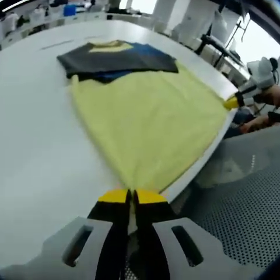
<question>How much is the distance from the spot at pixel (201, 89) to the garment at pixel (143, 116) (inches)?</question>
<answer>8.7</answer>
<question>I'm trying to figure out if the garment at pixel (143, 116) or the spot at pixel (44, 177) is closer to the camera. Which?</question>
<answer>spot at pixel (44, 177)</answer>
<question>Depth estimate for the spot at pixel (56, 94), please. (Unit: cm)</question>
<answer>16.4</answer>
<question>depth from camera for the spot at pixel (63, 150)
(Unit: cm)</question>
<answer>12.8</answer>
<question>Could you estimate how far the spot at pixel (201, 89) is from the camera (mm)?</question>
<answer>290</answer>
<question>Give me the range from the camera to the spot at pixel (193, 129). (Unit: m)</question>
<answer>0.201</answer>
